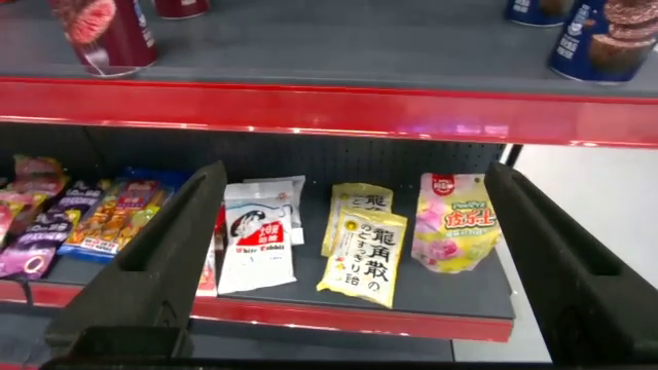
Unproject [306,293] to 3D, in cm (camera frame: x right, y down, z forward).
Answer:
(-4.1, 18.9, 60.2)

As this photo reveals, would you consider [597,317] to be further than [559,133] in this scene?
No

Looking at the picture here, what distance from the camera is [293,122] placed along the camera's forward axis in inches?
11.34

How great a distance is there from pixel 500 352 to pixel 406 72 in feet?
3.661

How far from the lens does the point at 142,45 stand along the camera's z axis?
0.970 feet

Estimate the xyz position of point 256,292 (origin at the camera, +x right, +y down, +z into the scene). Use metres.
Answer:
(-0.130, 0.188, 0.602)

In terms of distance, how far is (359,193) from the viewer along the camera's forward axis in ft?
2.451

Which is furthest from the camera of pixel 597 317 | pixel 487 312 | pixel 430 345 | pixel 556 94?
pixel 430 345

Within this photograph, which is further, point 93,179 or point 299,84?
point 93,179

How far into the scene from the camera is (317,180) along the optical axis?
789 millimetres

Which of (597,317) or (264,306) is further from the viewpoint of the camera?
(264,306)

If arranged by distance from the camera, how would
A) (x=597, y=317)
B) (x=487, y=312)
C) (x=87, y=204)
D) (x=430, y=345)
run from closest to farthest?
(x=597, y=317), (x=487, y=312), (x=87, y=204), (x=430, y=345)

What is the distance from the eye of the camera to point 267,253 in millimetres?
630

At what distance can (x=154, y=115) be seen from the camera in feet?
0.979

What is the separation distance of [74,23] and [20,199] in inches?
27.77

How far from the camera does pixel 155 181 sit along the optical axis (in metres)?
0.768

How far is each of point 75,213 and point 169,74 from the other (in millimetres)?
617

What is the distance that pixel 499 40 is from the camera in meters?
0.345

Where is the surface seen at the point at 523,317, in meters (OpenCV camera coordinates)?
(0.662, 0.447, 1.165)

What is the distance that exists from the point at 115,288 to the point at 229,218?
2.014 feet

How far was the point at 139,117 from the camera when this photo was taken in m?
0.301

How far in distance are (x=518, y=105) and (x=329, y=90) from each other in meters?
0.152

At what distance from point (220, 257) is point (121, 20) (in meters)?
0.460
